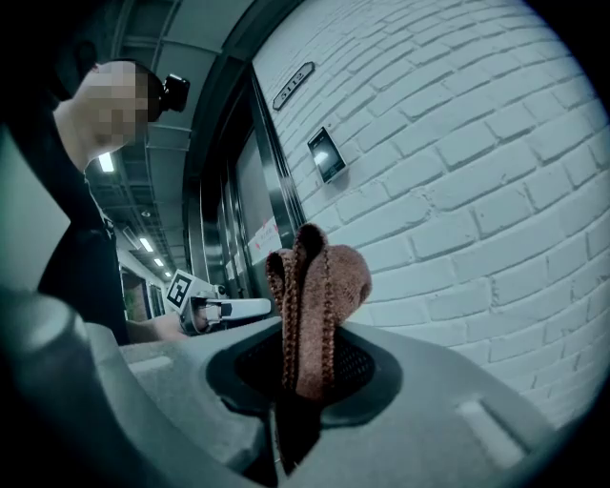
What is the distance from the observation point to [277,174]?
1.479ft

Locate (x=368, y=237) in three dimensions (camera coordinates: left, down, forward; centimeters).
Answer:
(-13.7, -1.2, 30.1)

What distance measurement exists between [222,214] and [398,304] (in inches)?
84.45

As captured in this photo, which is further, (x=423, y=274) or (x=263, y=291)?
(x=263, y=291)

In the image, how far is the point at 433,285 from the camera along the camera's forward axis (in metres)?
0.212

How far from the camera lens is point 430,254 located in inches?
8.52

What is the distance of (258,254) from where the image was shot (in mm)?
1091

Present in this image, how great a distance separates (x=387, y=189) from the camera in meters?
0.264

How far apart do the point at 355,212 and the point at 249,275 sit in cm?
112.4

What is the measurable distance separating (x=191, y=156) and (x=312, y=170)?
2.648 metres

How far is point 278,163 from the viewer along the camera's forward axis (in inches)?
18.27

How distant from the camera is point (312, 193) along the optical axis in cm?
40.6

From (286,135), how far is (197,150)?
2.445 m

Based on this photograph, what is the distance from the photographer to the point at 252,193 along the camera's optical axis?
1.116 metres

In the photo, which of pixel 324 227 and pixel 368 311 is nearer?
pixel 368 311

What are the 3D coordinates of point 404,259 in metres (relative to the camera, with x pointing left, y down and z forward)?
(-0.194, 0.033, 0.250)

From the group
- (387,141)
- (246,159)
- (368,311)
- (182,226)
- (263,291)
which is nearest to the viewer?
(387,141)
